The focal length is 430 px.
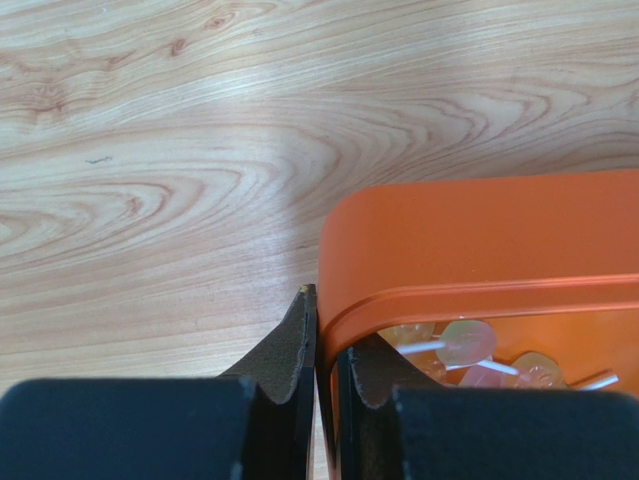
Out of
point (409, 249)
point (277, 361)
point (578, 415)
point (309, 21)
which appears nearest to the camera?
point (578, 415)

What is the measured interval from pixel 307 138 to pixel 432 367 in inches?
4.65

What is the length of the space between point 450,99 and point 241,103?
0.10m

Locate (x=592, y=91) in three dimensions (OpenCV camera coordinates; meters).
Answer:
(0.126, -0.068, 0.195)

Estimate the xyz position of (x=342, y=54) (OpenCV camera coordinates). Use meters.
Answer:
(0.011, -0.085, 0.199)

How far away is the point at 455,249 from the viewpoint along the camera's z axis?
104 mm

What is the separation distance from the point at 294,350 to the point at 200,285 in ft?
0.48

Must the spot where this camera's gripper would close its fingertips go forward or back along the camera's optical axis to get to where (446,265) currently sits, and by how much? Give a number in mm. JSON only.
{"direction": "back", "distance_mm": 49}

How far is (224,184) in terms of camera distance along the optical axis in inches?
8.39

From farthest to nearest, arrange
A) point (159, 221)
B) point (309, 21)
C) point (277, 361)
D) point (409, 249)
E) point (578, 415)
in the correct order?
point (159, 221) > point (309, 21) > point (409, 249) > point (277, 361) > point (578, 415)

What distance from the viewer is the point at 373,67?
199mm

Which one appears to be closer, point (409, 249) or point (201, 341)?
point (409, 249)

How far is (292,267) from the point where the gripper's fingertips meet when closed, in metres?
0.07

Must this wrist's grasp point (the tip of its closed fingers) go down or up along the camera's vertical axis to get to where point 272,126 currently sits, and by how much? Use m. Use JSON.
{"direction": "up", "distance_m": 0.074}

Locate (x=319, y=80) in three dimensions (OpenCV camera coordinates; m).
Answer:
(0.000, -0.074, 0.201)

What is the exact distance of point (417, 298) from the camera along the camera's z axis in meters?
0.10

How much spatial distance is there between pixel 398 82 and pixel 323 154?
0.157ft

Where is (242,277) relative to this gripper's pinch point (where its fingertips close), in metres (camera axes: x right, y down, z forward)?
(-0.042, -0.001, 0.073)

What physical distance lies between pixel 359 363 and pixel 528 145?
16.5cm

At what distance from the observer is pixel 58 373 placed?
238 mm

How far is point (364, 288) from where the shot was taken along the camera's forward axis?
0.10 metres

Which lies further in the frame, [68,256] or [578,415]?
[68,256]

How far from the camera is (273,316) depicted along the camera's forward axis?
0.23m

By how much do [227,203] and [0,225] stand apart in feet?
0.39

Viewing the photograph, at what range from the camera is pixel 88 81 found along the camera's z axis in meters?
0.21

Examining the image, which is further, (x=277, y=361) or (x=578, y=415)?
(x=277, y=361)

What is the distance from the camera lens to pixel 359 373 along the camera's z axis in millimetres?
76
